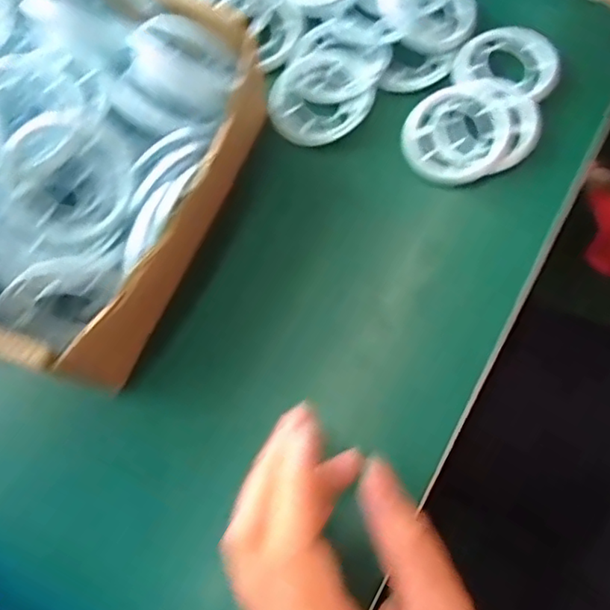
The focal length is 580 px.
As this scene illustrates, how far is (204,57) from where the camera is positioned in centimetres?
28.8

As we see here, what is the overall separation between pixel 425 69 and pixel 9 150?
234 mm

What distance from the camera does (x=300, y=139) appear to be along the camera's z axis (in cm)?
33.9

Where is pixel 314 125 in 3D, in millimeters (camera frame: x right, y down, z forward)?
(6, -107, 336)

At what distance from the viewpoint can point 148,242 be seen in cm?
26.6

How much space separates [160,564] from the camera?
0.299m

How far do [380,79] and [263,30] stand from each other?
84mm

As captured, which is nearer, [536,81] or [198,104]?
[198,104]

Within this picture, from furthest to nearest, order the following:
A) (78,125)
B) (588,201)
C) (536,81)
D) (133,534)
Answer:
(588,201) → (536,81) → (133,534) → (78,125)

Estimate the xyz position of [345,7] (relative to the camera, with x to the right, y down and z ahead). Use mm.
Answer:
(26, -186, 350)

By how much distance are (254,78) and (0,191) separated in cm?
12.9

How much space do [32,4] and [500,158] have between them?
0.837 feet

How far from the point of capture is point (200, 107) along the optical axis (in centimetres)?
29.4

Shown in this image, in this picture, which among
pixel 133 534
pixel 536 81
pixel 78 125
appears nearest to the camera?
pixel 78 125

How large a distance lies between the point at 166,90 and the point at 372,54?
13.2cm

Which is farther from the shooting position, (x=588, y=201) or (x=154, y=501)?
(x=588, y=201)

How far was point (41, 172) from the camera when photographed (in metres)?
0.269

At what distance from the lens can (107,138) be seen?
27.2 cm

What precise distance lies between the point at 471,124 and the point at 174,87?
165mm

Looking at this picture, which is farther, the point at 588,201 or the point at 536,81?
the point at 588,201

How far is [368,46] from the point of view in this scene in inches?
13.56

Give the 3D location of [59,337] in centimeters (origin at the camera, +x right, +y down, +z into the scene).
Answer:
(-11.8, 1.4, 28.7)

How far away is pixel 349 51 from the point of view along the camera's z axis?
346mm
